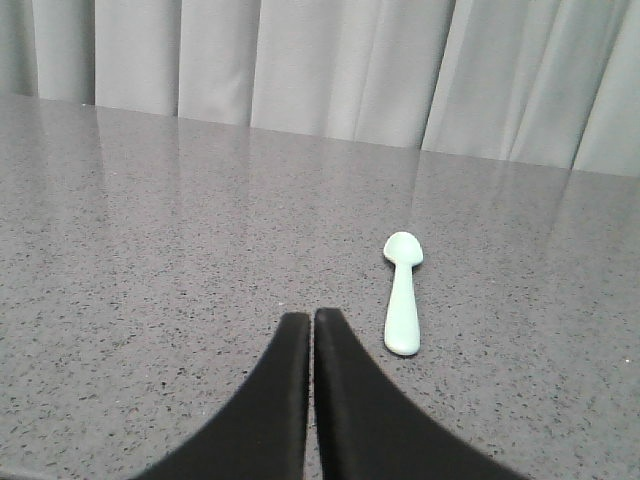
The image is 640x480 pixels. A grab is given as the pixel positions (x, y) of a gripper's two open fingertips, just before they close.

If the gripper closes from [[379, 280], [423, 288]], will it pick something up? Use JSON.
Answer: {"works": true}

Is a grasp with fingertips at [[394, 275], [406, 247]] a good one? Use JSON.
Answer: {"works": false, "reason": "too_narrow"}

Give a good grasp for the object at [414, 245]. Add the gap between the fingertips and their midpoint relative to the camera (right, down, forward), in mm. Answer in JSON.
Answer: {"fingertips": [[377, 284], [426, 294]], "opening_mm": 36, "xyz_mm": [71, 52, 371]}

